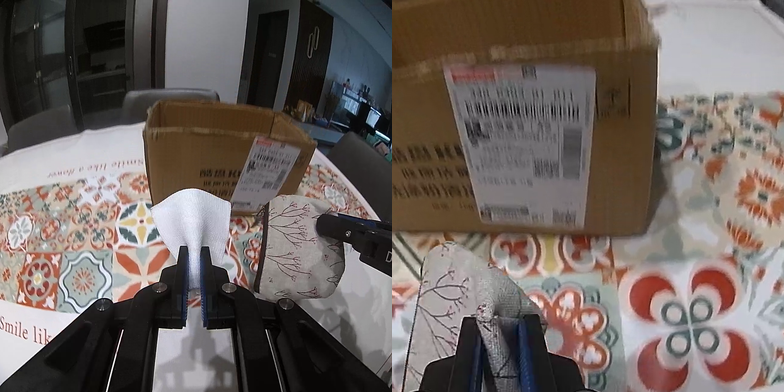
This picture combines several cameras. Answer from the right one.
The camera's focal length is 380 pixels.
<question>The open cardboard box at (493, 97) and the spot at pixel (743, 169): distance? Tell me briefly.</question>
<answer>Approximately 231 millimetres.</answer>
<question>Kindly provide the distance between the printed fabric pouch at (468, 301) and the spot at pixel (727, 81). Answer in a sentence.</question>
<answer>I get 390 millimetres.</answer>
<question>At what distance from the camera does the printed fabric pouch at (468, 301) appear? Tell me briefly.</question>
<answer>124 millimetres from the camera.</answer>
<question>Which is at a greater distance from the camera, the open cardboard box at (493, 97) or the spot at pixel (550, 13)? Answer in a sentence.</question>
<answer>The spot at pixel (550, 13) is further away.</answer>
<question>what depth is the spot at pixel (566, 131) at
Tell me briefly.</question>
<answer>Depth: 200 millimetres.</answer>
